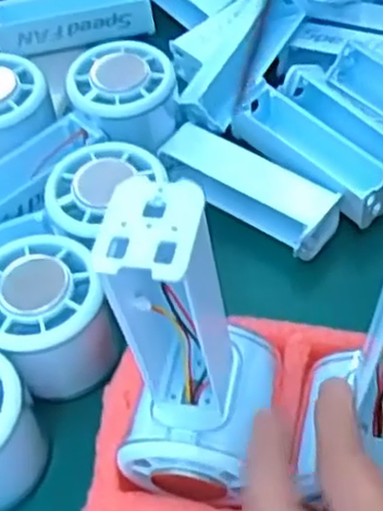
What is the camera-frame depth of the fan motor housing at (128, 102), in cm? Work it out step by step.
Edges: (65, 87), (177, 87)
Actual span across the line of sight ≈ 6.1 cm
Span in the image = 177 − 65 = 112 px
Focal length ≈ 730 px
Depth = focal length × actual span / span in the image = 730 × 6.1 / 112 = 39.8 cm
